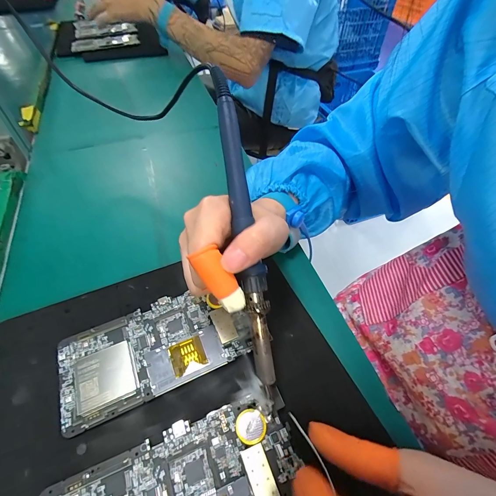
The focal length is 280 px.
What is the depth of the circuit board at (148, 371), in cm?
22.5
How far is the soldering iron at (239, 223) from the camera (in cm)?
20.0
